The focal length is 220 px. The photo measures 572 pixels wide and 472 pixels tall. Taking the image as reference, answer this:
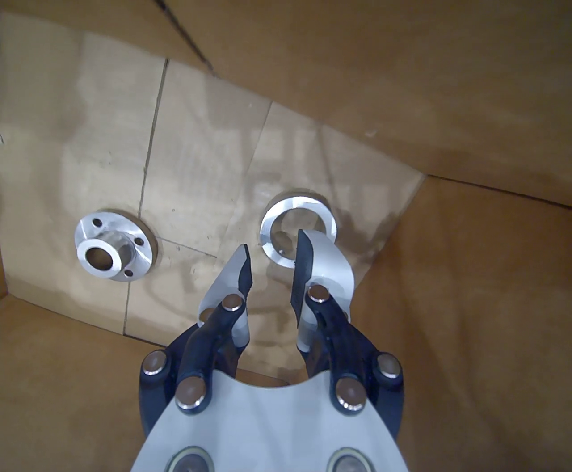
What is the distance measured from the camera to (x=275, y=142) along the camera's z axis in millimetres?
133

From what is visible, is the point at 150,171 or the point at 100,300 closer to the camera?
the point at 150,171

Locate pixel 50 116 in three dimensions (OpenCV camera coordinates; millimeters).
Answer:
(-147, -80, 126)

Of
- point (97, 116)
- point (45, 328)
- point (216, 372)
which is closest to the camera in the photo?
point (216, 372)

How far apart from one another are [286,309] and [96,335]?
0.165 metres

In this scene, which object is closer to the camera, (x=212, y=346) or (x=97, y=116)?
(x=212, y=346)

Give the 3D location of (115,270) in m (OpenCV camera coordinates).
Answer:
(-0.116, 0.021, 0.150)

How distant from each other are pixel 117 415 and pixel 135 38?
0.232 meters

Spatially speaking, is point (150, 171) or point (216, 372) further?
point (150, 171)

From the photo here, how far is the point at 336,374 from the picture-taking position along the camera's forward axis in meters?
0.062

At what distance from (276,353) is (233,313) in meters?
0.142

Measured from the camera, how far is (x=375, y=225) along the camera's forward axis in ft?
0.507

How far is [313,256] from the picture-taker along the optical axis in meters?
0.090

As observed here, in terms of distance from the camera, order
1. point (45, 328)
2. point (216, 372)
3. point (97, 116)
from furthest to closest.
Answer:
point (45, 328) → point (97, 116) → point (216, 372)

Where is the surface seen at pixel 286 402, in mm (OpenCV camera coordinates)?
(1, 43, 58)

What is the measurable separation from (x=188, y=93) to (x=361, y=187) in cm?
12.2

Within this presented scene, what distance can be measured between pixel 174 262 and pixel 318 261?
125 mm

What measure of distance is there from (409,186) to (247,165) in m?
0.109

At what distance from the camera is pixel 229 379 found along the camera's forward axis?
0.063 metres

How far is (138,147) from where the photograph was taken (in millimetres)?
134

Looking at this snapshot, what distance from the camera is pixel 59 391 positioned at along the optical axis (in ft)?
0.469

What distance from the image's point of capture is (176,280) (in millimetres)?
173

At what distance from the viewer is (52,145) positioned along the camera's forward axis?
133 mm
